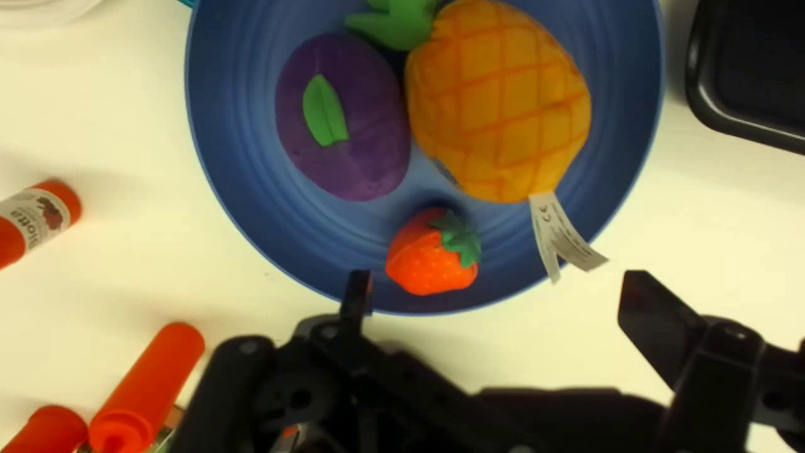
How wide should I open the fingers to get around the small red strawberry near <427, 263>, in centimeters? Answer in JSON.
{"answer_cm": 5.2}
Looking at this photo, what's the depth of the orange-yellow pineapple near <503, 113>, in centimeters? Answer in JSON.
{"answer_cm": 19.6}
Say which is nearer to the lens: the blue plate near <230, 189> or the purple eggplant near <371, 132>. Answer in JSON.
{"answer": "purple eggplant"}
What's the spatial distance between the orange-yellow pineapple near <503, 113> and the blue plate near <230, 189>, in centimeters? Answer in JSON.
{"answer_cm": 16.5}
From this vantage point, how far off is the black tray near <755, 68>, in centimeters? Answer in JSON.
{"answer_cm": 24.2}
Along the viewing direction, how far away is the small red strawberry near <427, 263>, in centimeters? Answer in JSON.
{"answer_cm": 26.0}
